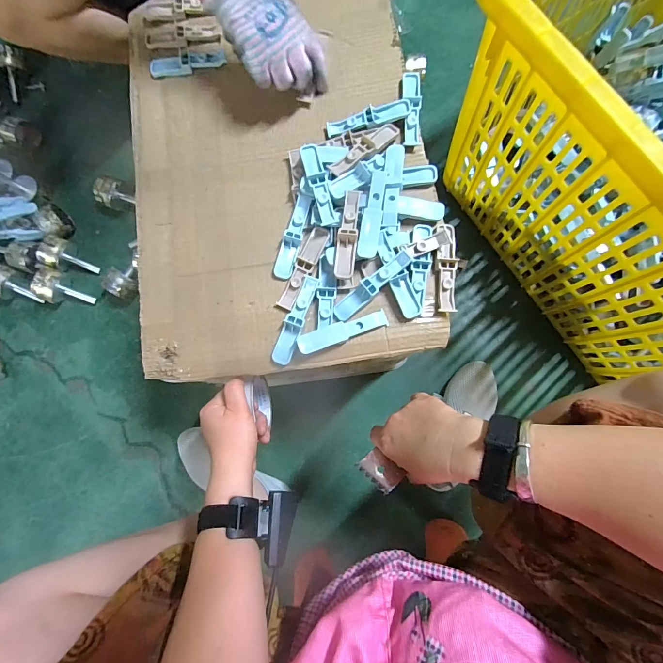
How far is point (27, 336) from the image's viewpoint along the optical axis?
29.35 inches

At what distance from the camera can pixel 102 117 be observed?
0.847 m

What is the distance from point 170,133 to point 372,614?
570 millimetres

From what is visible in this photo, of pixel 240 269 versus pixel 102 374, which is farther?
pixel 102 374

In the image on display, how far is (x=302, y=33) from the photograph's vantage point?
1.266 feet

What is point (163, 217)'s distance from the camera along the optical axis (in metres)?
0.435

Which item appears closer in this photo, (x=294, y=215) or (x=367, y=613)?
(x=367, y=613)

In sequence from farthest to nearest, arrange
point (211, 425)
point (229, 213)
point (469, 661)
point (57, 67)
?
point (57, 67), point (229, 213), point (211, 425), point (469, 661)

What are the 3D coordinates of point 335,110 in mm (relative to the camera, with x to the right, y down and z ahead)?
(5, -279, 453)

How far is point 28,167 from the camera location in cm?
77.6

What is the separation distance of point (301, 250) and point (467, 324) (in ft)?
1.456

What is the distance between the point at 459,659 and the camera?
10.03 inches

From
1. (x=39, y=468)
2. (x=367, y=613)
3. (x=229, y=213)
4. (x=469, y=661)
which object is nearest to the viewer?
(x=469, y=661)

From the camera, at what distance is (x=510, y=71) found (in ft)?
1.451

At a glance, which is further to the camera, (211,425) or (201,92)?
(201,92)

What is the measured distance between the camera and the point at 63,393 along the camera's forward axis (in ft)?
2.375

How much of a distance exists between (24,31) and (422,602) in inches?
32.93

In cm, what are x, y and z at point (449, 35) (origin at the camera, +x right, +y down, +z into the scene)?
(28.1, -70.1, 85.2)

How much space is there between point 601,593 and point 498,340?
491 millimetres

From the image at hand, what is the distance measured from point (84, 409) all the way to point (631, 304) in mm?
942

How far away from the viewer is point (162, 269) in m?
0.421

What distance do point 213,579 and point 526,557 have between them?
274 mm

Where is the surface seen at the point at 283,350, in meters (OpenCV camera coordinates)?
(-0.052, 0.020, 0.389)
